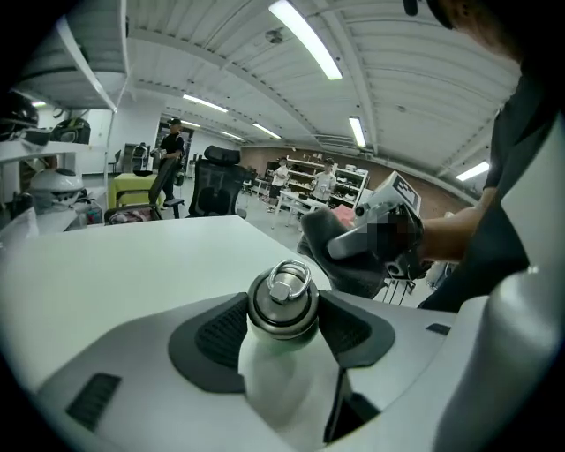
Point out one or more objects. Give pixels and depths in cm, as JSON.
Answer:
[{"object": "drink container", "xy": [282, 305], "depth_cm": 9.3}]

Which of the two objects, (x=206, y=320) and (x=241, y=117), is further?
(x=241, y=117)

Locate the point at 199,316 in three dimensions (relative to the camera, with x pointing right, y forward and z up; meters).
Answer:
(-0.048, 0.063, -0.053)

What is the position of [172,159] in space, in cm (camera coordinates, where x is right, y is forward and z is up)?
(-82.6, 78.3, 52.0)

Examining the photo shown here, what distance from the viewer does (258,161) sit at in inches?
211.85

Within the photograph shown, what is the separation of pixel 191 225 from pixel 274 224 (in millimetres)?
2362

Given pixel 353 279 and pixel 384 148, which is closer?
pixel 353 279

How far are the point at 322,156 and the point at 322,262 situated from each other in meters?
4.965

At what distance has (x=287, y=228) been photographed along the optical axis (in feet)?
9.761

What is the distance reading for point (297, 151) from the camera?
4.666m

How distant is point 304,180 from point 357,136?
7.839ft

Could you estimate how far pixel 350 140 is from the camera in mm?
3267

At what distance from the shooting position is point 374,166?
140.61 inches

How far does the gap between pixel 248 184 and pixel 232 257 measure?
203.70 inches

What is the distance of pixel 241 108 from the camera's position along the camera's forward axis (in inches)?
127.18

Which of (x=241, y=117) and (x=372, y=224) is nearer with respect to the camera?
(x=372, y=224)

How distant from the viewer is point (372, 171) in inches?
142.69

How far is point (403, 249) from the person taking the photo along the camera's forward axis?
0.144 meters
